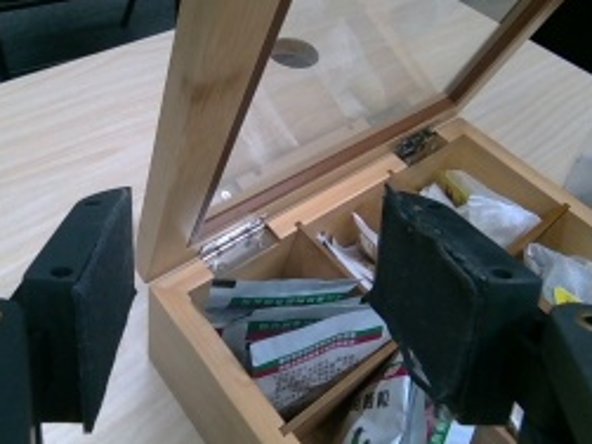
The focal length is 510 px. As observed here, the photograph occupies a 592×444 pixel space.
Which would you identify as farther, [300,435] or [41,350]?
[300,435]

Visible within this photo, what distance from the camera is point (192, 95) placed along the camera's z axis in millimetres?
137

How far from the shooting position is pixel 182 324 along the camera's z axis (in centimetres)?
20.8

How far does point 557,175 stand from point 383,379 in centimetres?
29.1

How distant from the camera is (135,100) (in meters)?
0.398

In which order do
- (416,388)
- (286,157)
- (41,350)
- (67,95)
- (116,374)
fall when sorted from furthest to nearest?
1. (67,95)
2. (116,374)
3. (286,157)
4. (416,388)
5. (41,350)

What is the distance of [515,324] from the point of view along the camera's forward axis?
3.08 inches

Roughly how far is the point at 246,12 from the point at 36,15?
163.4cm

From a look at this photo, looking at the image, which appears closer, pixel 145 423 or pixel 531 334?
pixel 531 334

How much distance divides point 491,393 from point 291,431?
0.417 feet

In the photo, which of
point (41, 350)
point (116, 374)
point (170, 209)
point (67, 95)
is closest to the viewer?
point (41, 350)

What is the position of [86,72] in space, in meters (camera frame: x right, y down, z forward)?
(-0.177, -0.127, 0.407)

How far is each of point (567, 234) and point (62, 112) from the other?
0.346 meters

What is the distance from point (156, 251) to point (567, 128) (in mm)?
411

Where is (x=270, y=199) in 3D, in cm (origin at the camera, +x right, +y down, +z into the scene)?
(-1.3, -1.1, 25.0)

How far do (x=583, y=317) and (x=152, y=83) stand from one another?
0.397 m

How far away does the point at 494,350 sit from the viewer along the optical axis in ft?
0.258

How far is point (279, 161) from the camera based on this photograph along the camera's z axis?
0.231 meters

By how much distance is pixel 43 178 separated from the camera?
328mm

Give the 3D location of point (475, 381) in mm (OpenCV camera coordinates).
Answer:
(25, 23, 79)

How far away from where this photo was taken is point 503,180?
1.059 ft

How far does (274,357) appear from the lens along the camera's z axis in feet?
0.661
